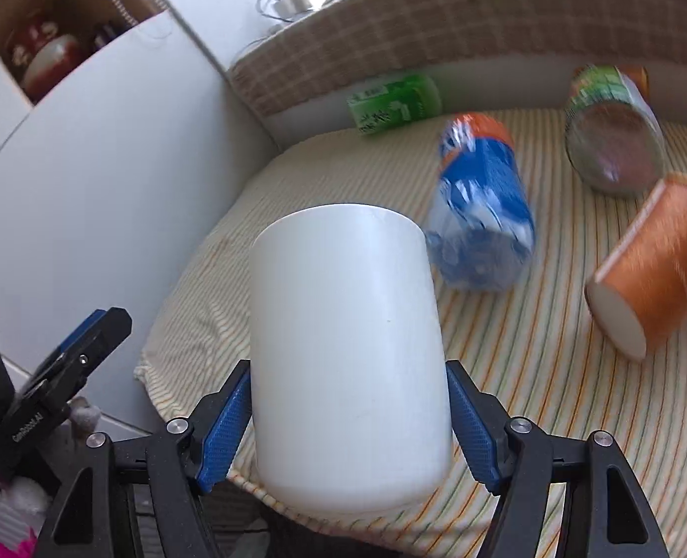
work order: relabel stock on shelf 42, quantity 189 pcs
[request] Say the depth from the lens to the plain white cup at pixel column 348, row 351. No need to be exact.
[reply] 83 mm
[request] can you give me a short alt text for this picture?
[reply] a robot gripper holds an object above a striped cloth with several other items lying on it.
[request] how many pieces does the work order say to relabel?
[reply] the work order says 189 pcs.
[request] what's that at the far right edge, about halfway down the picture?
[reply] an orange-brown paper cup
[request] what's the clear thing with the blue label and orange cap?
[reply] it's a plastic drink bottle lying on its side.
